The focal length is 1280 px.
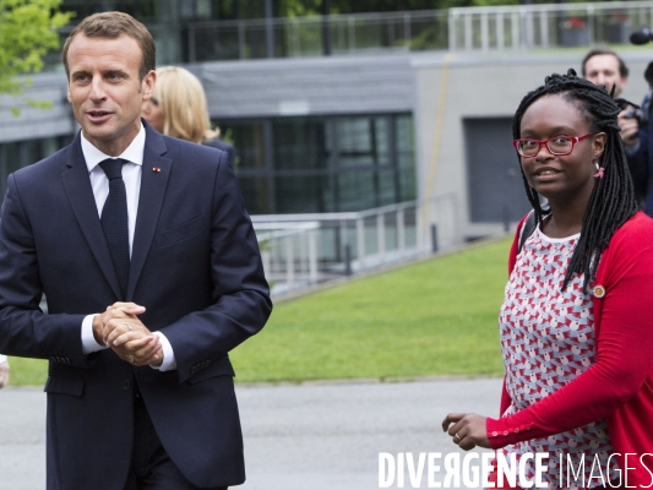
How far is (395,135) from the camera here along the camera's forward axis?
3434cm

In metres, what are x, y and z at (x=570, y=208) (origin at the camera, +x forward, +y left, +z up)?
(3.48, -0.66, 0.10)

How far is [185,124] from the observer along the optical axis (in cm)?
720

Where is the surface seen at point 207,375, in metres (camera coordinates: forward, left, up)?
(3.81, 0.35, -0.39)

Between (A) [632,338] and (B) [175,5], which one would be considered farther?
(B) [175,5]

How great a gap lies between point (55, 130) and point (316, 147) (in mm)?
7637

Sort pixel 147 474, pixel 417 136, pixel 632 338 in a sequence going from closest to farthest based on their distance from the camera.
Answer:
pixel 632 338, pixel 147 474, pixel 417 136

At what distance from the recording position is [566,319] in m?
3.33

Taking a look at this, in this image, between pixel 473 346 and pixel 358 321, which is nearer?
pixel 473 346

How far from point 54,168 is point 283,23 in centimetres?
3213

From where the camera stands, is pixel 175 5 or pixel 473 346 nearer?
pixel 473 346

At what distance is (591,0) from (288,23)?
16741mm

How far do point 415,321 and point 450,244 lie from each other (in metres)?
17.2

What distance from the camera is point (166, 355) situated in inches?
143

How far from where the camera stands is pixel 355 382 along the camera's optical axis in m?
10.1

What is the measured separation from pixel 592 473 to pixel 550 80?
1096 mm

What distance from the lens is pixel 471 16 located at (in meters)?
33.0

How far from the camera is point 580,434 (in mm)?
3393

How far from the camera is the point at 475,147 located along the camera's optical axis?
3258 cm

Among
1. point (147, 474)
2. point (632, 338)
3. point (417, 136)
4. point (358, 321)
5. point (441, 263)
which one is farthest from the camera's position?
point (417, 136)

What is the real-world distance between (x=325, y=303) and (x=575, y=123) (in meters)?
14.5

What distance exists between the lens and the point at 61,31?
3081 centimetres

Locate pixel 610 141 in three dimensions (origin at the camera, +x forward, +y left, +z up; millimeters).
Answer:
(3522, -780, 284)
